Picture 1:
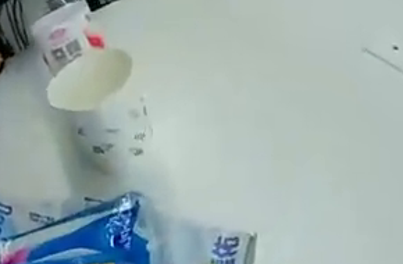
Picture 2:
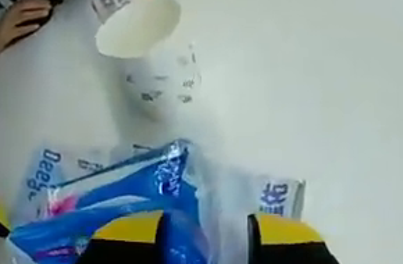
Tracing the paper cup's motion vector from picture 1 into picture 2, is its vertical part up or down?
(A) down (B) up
B
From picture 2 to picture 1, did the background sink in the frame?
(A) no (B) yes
B
